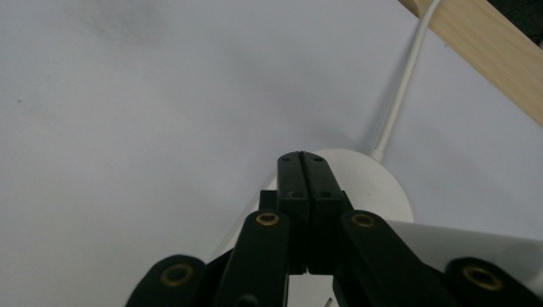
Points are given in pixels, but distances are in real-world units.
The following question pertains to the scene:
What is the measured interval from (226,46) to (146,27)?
5.7 cm

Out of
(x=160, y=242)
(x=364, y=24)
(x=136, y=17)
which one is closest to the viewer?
(x=160, y=242)

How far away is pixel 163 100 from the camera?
7.47 inches

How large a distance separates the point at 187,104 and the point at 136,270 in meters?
0.111

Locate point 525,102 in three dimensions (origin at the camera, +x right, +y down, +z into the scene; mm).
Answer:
(226, -45, 245)

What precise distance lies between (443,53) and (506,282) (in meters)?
0.237

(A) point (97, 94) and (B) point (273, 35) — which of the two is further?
(B) point (273, 35)

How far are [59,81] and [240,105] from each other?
0.388ft

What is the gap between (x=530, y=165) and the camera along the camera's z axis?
0.762 feet

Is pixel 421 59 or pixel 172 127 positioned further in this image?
pixel 421 59

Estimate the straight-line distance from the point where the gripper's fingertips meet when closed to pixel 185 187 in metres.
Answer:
0.098

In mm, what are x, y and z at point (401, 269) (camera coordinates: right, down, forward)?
(26, 23, 54)

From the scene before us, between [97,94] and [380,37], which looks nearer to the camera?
[97,94]

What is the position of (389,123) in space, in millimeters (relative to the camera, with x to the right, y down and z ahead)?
(89, -22, 209)

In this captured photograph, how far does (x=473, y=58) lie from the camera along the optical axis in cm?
24.3

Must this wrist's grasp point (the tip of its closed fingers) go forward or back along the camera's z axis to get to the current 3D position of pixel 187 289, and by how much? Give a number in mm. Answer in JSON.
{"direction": "back", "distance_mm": 60}

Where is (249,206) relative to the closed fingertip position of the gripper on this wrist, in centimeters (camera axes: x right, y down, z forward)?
(-2.4, 2.9, 7.5)

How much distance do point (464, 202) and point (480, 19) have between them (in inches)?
6.72

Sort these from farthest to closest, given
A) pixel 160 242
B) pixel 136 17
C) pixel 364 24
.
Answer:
pixel 364 24, pixel 136 17, pixel 160 242

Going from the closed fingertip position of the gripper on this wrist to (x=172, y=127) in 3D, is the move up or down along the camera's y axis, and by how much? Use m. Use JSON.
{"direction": "up", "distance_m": 0.024}

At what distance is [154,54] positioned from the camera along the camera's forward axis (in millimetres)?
194

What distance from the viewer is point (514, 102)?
24.2 cm

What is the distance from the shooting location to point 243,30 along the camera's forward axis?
208 mm

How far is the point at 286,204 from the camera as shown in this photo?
78 millimetres

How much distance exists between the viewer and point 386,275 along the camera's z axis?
5.3 cm

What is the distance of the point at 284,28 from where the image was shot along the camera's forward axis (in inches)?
8.42

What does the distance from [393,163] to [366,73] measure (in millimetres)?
73
